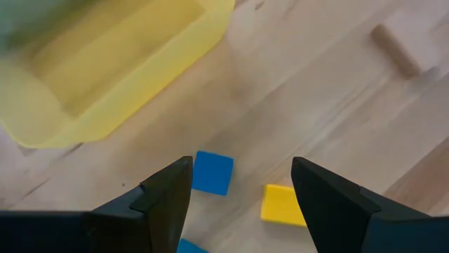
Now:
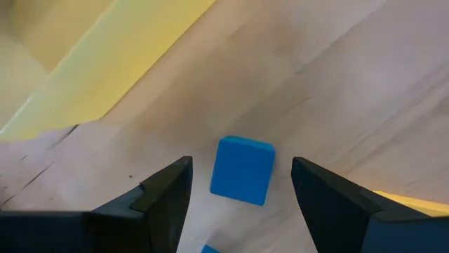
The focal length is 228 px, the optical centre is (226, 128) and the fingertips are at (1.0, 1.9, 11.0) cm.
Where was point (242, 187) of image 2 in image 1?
[211, 185]
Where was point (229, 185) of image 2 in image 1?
[202, 184]
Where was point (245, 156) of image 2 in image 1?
[213, 163]
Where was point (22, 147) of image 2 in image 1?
[26, 163]
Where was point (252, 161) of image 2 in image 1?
[218, 166]
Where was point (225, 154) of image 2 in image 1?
[200, 162]
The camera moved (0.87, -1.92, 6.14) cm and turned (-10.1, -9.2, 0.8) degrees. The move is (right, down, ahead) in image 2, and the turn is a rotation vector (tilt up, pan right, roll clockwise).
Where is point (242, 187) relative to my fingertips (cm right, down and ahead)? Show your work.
In image 1: (211, 185)
Lens distortion: small
With the camera's turn undone = (211, 185) rotated by (10.1, 9.2, -0.8) degrees = (248, 144)
Shift in y = 144 − 187 = -43 px
Pixels from centre = 144 − 128 = 16 px
Depth = (focal length × move down − pixels from centre × move ahead) ÷ shift = (228 × (-1.92) − 16 × 6.14) ÷ (-43) = (-437.76 − 98.24) ÷ (-43) = -536 ÷ (-43) = 12.5 cm
Right of the camera = (x − centre x) × depth ÷ focal length = (242 − 226) × 12.5 ÷ 228 = 0.9 cm
Down from the camera = (y − centre y) × depth ÷ focal length = (187 − 128) × 12.5 ÷ 228 = 3.2 cm
Offset = (right, down, depth) − fingertips = (0.9, 3.2, 12.5) − (1.0, 1.9, 11.0) = (-0.1, 1.3, 1.5) cm
If I closed now, would that point be between the fingertips? no
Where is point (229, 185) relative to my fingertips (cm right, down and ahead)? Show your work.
In image 1: (202, 184)
Lens distortion: small
With the camera's turn undone = (202, 184) rotated by (10.1, 9.2, -0.8) degrees = (239, 143)
Shift in y = 143 − 185 = -42 px
Pixels from centre = 143 − 128 = 15 px
Depth = (focal length × move down − pixels from centre × move ahead) ÷ shift = (228 × (-1.92) − 15 × 6.14) ÷ (-42) = (-437.76 − 92.1) ÷ (-42) = -529.86 ÷ (-42) = 12.6 cm
Right of the camera = (x − centre x) × depth ÷ focal length = (229 − 226) × 12.6 ÷ 228 = 0.2 cm
Down from the camera = (y − centre y) × depth ÷ focal length = (185 − 128) × 12.6 ÷ 228 = 3.1 cm
Offset = (right, down, depth) − fingertips = (0.2, 3.1, 12.6) − (1.0, 1.9, 11.0) = (-0.8, 1.2, 1.6) cm
If I closed now, would that point be between the fingertips? maybe
